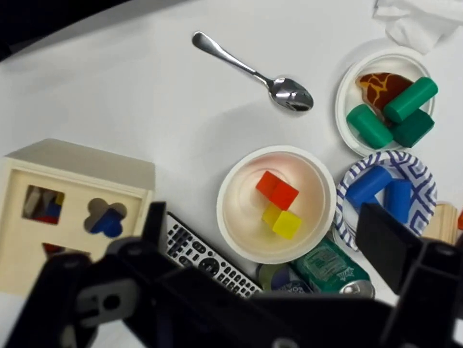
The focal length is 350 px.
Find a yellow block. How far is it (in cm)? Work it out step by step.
Pixel: (286, 224)
Endpoints: (275, 232), (286, 211)
Span in the image = sqrt((286 - 275)**2 + (232 - 211)**2) = 24 px
Physical span ~ 2.9 cm
Depth = focal length * physical span / span in the image = 350 * 2.9 / 24 = 42.3 cm
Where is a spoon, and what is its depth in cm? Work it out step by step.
Pixel: (291, 93)
Endpoints: (192, 43), (312, 106)
Span in the image = sqrt((312 - 192)**2 + (106 - 43)**2) = 136 px
Physical span ~ 17.4 cm
Depth = focal length * physical span / span in the image = 350 * 17.4 / 136 = 44.8 cm
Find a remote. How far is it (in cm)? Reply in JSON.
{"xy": [216, 263], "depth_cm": 49.4}
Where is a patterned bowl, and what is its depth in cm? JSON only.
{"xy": [428, 185], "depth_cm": 47.6}
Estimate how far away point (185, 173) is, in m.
0.483
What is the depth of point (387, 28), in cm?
46.6
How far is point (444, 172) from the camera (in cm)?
52.2
